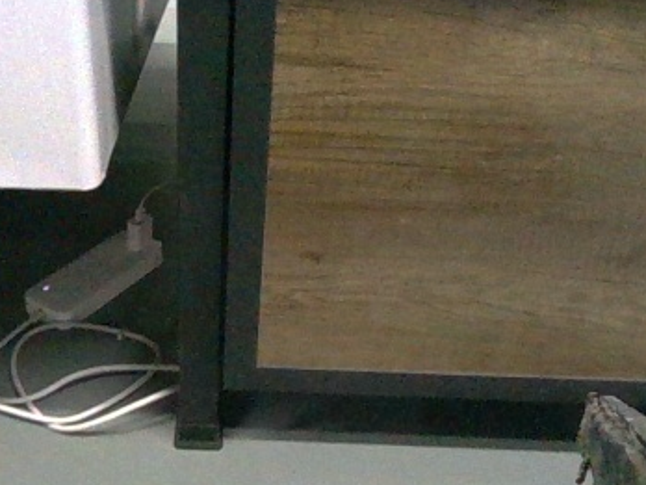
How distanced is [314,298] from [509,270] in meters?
0.171

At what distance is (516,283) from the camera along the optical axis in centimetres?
68.1

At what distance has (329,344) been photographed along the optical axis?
71.2 cm

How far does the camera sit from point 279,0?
0.537 m

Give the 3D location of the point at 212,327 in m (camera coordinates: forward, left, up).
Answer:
(0.698, 0.106, -0.081)

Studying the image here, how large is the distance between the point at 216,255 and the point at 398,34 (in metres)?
0.239

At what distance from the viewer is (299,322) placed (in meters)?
0.693

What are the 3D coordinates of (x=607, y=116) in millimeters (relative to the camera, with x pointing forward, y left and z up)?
(601, -215, 96)

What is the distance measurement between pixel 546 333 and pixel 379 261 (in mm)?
179

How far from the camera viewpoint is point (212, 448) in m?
0.786

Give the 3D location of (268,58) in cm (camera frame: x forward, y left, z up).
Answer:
(55.4, 4.2, 13.7)

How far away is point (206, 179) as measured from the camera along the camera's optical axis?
605 millimetres

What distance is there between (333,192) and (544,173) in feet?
0.555

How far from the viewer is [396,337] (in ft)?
2.326

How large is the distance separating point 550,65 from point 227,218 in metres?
0.275

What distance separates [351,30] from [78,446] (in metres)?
0.513

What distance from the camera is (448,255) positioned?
2.167ft

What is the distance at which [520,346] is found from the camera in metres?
0.722
